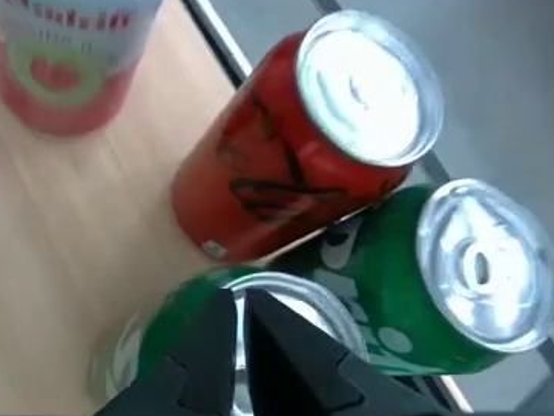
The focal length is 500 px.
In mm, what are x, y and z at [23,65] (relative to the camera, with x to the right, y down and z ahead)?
(-99, -56, 184)

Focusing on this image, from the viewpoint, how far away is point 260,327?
88 millimetres

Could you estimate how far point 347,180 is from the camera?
0.164 meters

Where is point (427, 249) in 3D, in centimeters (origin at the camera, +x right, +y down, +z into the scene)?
(4.4, 1.3, 15.7)

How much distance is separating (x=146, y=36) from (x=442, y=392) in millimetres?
285

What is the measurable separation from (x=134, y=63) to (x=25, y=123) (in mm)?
67

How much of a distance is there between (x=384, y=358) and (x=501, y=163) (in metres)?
1.753

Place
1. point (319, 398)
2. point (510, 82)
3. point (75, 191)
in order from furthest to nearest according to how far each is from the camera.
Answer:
point (510, 82) > point (75, 191) > point (319, 398)

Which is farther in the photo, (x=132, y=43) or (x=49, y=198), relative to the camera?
(x=49, y=198)

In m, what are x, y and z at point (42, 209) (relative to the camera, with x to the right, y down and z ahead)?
(-0.111, 0.000, 0.222)

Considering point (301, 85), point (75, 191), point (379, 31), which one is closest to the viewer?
point (301, 85)

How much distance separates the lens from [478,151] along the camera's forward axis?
68.71 inches

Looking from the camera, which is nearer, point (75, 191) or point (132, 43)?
point (132, 43)

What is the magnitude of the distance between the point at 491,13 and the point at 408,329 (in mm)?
2129

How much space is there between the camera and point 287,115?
0.160m

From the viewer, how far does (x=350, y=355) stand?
2.99 inches

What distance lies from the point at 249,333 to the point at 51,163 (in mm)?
176

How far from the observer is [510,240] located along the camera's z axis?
170mm

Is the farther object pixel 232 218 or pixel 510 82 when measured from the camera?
pixel 510 82

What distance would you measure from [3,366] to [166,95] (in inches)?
6.30

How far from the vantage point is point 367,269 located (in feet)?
0.560

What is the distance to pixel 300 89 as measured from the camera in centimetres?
15.7

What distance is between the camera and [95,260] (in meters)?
0.227
